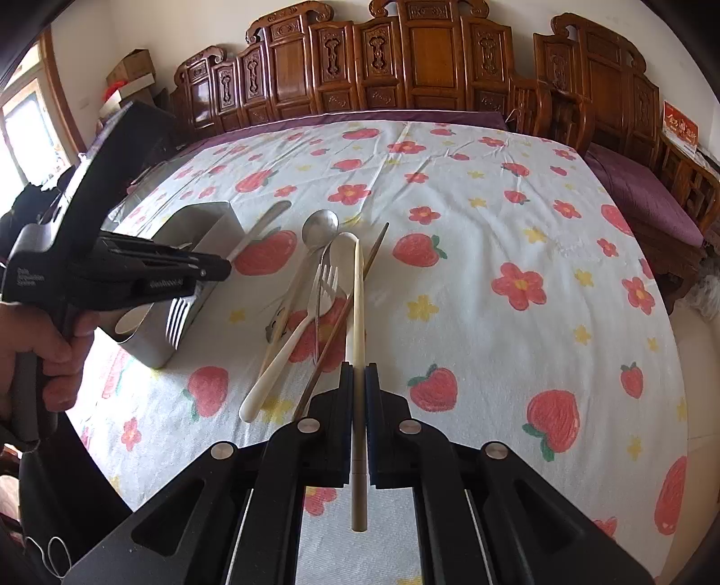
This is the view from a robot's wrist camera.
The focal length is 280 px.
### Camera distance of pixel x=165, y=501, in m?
0.043 m

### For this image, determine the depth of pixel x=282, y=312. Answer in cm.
24.6 cm

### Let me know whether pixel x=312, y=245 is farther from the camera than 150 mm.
Yes

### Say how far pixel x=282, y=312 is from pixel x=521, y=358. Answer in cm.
20.7 cm

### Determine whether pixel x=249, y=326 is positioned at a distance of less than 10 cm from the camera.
No

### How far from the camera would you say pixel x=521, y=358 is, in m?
0.185 m

